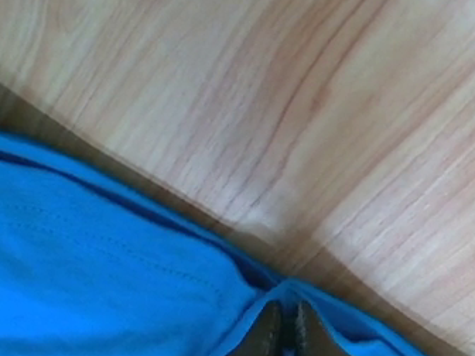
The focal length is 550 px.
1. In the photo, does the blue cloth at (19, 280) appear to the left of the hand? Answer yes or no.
yes
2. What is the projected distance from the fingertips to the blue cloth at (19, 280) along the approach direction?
2 cm forward.
